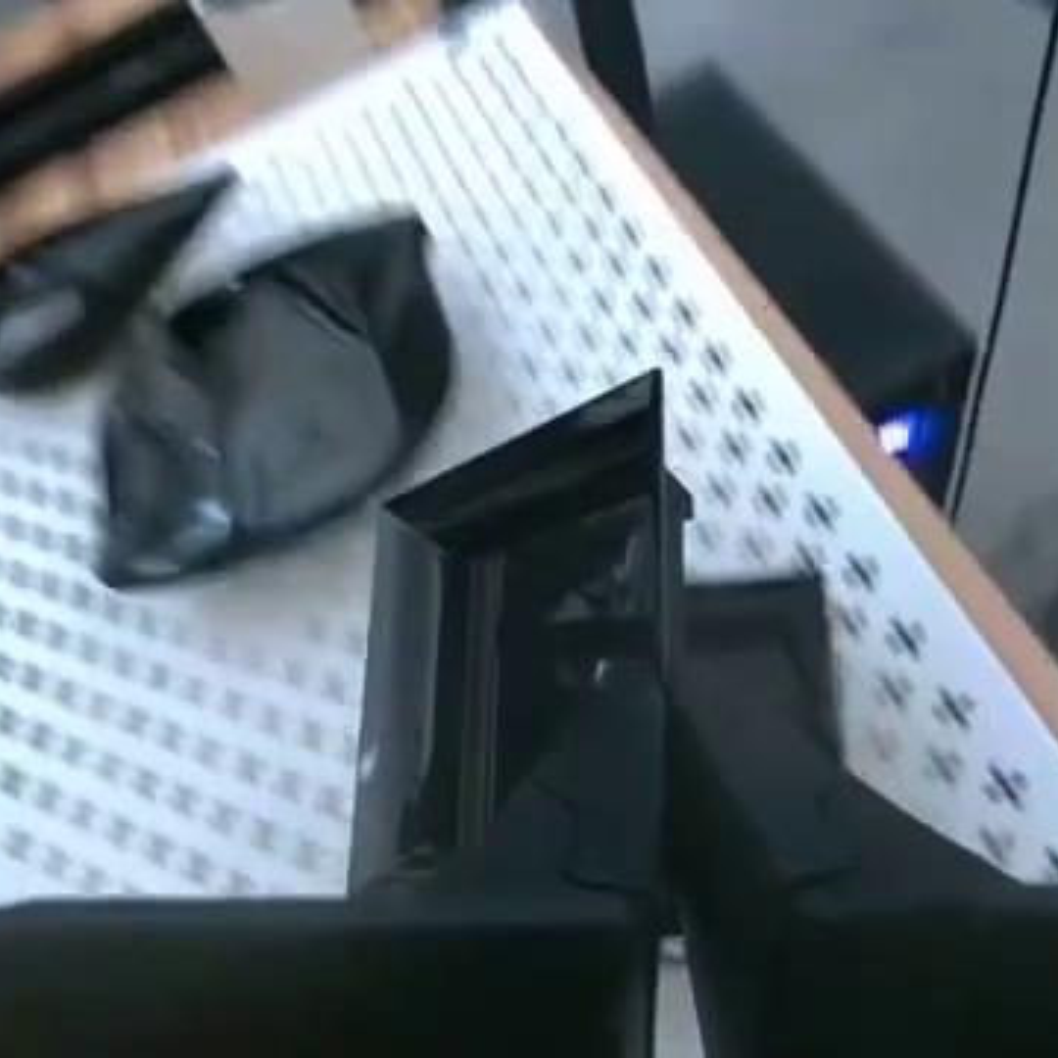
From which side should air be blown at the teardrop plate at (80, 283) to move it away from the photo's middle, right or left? Right.
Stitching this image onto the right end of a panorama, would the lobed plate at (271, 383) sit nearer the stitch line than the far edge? Yes.
